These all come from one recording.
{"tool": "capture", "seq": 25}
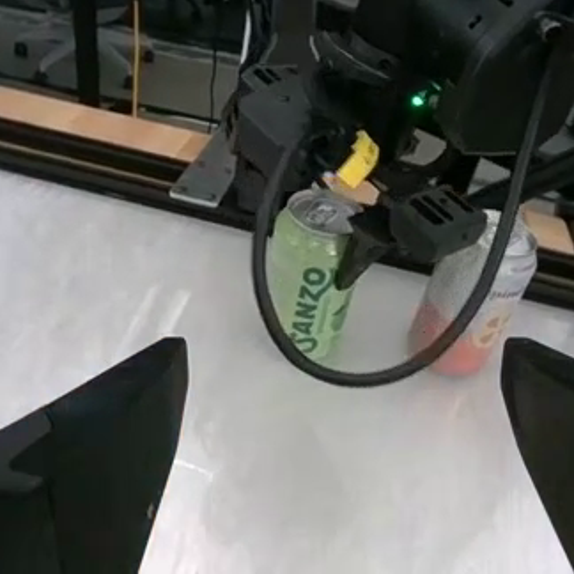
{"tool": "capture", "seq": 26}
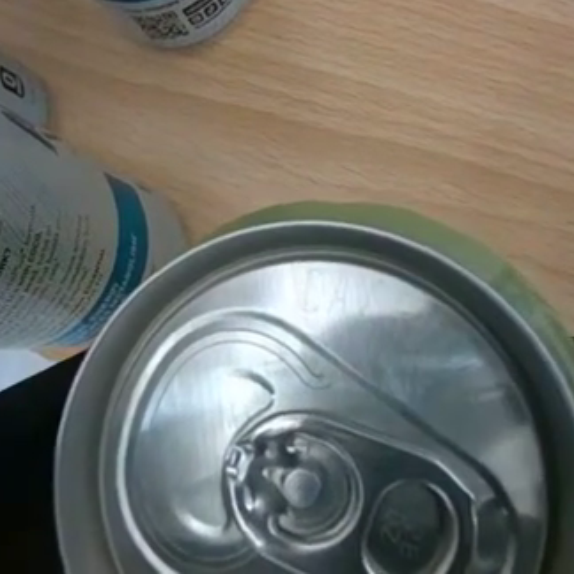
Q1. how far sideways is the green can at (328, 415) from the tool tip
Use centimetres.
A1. 0.5 centimetres left

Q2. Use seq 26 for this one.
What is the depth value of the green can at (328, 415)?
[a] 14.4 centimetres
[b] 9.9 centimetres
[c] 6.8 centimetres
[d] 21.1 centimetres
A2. c

